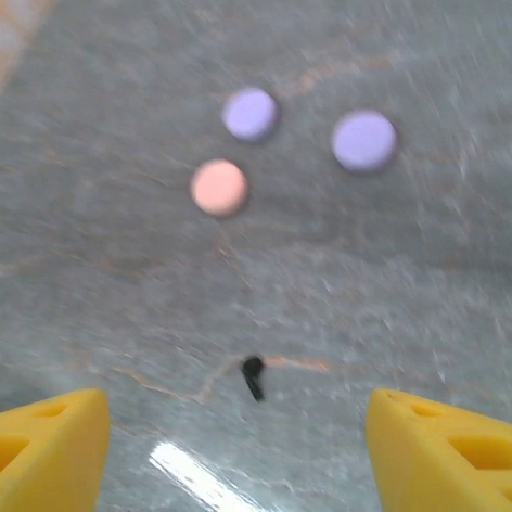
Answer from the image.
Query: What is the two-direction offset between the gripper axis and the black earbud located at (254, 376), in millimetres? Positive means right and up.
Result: (14, -156)
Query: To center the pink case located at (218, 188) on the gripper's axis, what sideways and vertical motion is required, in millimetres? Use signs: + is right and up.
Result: (-15, -43)
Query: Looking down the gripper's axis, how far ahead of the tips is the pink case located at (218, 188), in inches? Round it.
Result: 11
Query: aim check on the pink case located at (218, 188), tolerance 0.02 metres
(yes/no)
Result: no
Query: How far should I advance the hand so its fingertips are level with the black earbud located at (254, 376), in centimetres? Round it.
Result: 18
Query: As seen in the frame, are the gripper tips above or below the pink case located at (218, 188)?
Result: below
